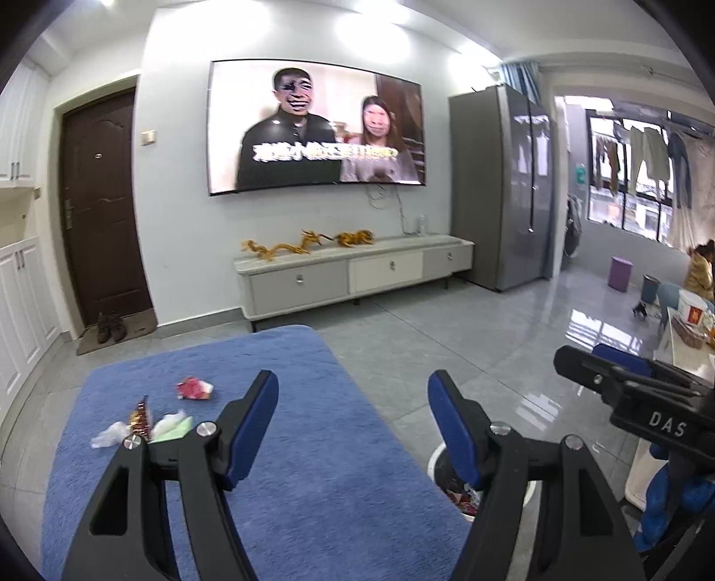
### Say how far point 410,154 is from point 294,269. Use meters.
Around 1.247 m.

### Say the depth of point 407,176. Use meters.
Around 1.900 m.

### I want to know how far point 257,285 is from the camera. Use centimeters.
Around 142.3 cm.

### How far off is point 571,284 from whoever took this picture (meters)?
Around 2.345 m.

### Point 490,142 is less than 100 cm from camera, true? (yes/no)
No.

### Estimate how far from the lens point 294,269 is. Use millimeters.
Around 1501 mm.

